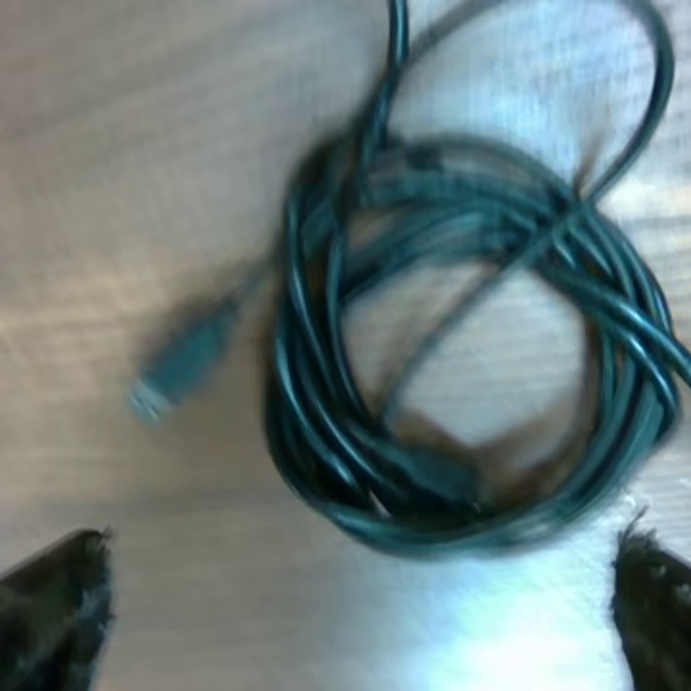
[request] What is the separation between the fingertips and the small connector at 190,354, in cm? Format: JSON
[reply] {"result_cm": 11.3}
